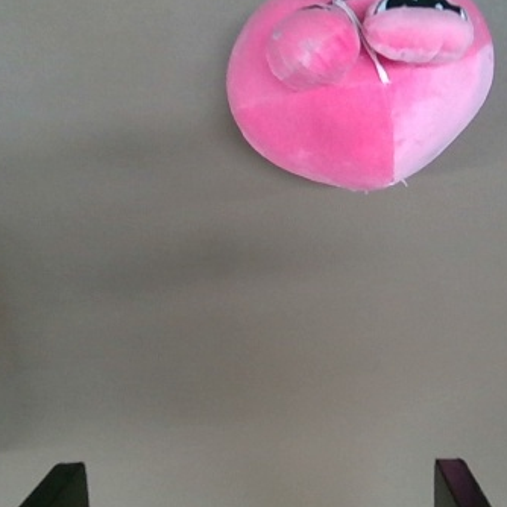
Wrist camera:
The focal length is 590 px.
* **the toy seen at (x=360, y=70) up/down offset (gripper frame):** Up by 14.4 centimetres.
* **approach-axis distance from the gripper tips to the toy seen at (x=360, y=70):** 18.7 centimetres.
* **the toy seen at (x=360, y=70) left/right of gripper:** Right.
